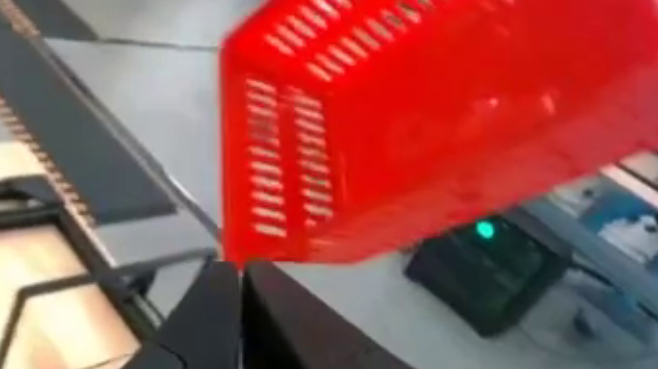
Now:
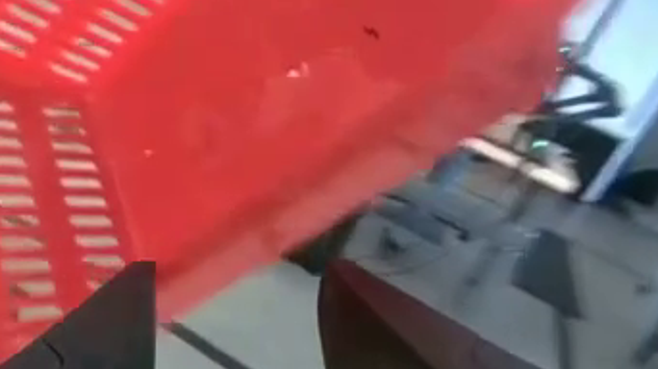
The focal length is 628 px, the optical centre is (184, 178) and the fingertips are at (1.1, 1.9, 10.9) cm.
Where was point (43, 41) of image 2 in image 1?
[308, 46]
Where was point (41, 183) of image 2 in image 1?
[285, 148]
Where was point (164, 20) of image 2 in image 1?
[403, 41]
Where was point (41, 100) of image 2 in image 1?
[295, 90]
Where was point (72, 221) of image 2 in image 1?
[302, 179]
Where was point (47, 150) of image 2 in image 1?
[293, 126]
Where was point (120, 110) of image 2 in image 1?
[354, 105]
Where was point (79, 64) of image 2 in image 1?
[330, 67]
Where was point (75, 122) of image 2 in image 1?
[317, 109]
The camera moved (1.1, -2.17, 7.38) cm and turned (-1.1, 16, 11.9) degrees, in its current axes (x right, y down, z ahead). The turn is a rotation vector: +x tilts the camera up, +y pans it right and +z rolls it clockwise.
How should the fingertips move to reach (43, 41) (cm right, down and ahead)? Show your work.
Match in image 1: (308, 46)
Lens distortion: small
Corrected for the turn = (308, 46) rotated by (1.1, -16, -11.9) degrees = (101, 30)
Shift in x = 101 - 43 = 58 px
Pixels from centre = 101 - 184 = -83 px
Depth = (focal length * move right - pixels from centre * move ahead) / shift = (628 * 1.1 - (-83) * 7.38) / 58 = (690.8 - (-612.54)) / 58 = 1303.34 / 58 = 22.5 cm
Right of the camera = (x - centre x) * depth / focal length = (43 - 184) * 22.5 / 628 = -5.1 cm
Down from the camera = (y - centre y) * depth / focal length = (41 - 178) * 22.5 / 628 = -4.9 cm
From the fingertips = (right, down, depth) - fingertips = (-5.1, -4.9, 22.5) - (1.1, 1.9, 10.9) = (-6.2, -6.8, 11.6) cm
Between the fingers? no
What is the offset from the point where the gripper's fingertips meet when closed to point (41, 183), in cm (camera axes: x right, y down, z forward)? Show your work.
Match in image 1: (285, 148)
Lens distortion: small
Corrected for the turn = (285, 148) rotated by (1.1, -16, -11.9) degrees = (100, 134)
Shift in x = 100 - 41 = 59 px
Pixels from centre = 100 - 184 = -84 px
Depth = (focal length * move right - pixels from centre * move ahead) / shift = (628 * 1.1 - (-84) * 7.38) / 59 = (690.8 - (-619.92)) / 59 = 1310.72 / 59 = 22.2 cm
Right of the camera = (x - centre x) * depth / focal length = (41 - 184) * 22.2 / 628 = -5.1 cm
Down from the camera = (y - centre y) * depth / focal length = (183 - 178) * 22.2 / 628 = 0.2 cm
From the fingertips = (right, down, depth) - fingertips = (-5.1, 0.2, 22.2) - (1.1, 1.9, 10.9) = (-6.2, -1.7, 11.3) cm
Between the fingers? no
